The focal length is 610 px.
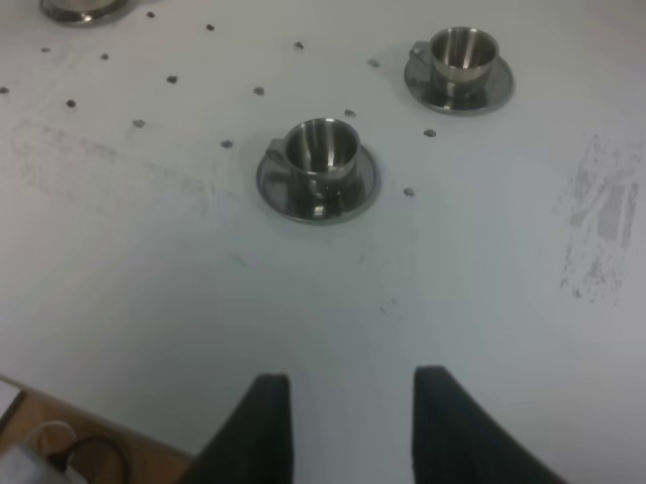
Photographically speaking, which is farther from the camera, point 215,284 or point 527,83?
point 527,83

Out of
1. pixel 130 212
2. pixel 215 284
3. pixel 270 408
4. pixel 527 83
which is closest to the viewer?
pixel 270 408

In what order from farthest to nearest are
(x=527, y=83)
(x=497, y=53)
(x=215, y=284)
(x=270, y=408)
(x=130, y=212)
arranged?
(x=527, y=83) > (x=497, y=53) > (x=130, y=212) > (x=215, y=284) > (x=270, y=408)

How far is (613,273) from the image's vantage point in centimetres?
41.9

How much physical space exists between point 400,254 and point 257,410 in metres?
0.343

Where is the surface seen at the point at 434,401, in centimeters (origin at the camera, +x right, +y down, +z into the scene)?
(1.9, 2.6, 10.1)

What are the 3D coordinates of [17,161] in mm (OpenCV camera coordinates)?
(-248, -69, 504)

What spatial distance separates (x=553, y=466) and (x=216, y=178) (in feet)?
1.020

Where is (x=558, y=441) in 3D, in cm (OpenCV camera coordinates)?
(13.6, 11.1, 35.1)

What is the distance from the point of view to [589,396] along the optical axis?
0.367 meters

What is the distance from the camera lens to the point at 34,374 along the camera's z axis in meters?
0.387

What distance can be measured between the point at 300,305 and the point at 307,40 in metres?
0.302

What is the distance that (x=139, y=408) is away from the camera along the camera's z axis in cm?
37.0

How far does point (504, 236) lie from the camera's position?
442 mm

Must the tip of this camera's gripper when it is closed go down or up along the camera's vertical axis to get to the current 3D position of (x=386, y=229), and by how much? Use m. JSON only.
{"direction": "up", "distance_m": 0.043}

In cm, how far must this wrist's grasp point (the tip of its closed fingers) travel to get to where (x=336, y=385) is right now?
26.2

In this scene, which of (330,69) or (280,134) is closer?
(280,134)

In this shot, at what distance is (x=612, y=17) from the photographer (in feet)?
1.976

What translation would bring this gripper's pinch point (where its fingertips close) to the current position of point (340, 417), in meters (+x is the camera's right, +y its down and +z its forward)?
(0.007, 0.071, 0.243)

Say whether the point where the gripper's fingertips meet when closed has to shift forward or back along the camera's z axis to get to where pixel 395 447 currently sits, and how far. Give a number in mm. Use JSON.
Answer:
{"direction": "forward", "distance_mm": 231}

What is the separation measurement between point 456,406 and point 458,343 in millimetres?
302

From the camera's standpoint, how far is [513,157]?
0.489m

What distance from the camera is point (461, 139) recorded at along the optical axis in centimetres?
50.4

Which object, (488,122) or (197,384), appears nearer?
(197,384)

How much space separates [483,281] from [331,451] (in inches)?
6.16

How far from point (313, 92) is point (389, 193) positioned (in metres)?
0.137

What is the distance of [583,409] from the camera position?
361 mm
